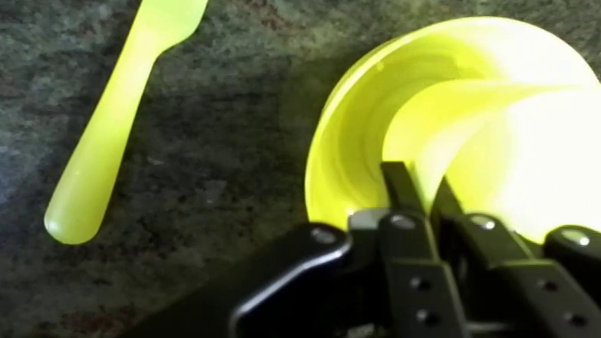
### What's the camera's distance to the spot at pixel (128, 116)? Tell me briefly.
The spot at pixel (128, 116) appears at a camera distance of 23.1 cm.

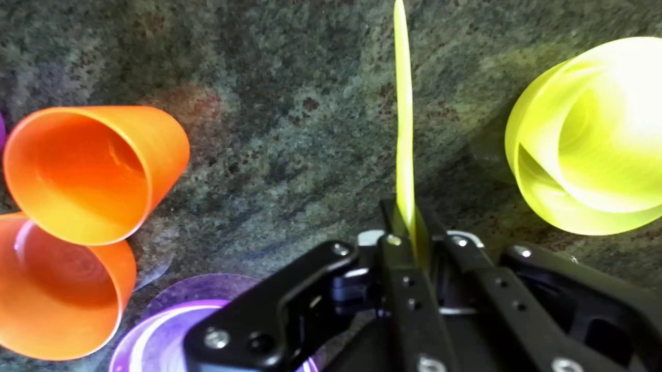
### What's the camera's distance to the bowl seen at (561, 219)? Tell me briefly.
The bowl seen at (561, 219) appears at a camera distance of 25.2 cm.

